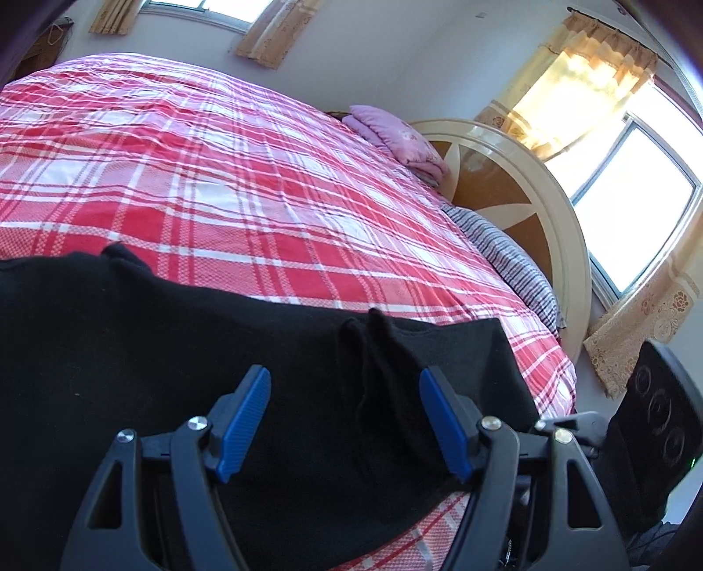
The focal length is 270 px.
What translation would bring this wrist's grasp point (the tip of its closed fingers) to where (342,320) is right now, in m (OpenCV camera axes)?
(0.000, -0.021, 0.046)

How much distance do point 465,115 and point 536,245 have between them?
0.958m

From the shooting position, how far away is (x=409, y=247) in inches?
16.12

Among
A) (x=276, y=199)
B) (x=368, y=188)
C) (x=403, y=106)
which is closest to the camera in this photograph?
(x=276, y=199)

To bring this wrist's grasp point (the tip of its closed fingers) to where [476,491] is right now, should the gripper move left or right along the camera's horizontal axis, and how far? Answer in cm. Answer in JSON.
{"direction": "right", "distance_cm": 3.2}

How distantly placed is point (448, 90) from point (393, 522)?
2114mm

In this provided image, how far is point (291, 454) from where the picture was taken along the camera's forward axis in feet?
0.366

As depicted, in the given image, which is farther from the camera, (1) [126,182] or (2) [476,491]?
(1) [126,182]

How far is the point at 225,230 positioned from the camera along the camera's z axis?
0.626 feet

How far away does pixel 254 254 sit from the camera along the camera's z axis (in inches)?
7.60

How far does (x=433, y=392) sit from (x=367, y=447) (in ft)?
0.216

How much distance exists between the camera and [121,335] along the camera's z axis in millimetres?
87

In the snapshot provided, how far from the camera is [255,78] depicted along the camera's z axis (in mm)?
1415

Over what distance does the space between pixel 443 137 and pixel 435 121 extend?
17.1 cm

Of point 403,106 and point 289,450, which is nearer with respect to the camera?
point 289,450

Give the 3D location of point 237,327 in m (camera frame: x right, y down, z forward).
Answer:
(-0.053, 0.014, 0.127)

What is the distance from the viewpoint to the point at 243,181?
255 mm

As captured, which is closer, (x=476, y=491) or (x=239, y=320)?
(x=476, y=491)

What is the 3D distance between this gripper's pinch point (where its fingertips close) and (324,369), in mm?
20

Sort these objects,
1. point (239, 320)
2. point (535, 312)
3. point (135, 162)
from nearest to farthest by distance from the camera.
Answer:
point (239, 320) → point (135, 162) → point (535, 312)

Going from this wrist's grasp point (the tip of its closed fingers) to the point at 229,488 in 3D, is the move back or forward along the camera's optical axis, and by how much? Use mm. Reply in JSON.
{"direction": "back", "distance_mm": 43}

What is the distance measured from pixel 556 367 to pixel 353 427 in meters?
0.476

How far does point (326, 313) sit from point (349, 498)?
11.3 centimetres

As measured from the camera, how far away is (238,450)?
0.235 ft

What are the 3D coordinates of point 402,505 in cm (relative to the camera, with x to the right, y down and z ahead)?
(3.4, 12.0, 12.0)

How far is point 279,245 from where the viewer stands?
0.218 m

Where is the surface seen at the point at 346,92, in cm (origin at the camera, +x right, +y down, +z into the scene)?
(3.1, -174.2, 177.0)
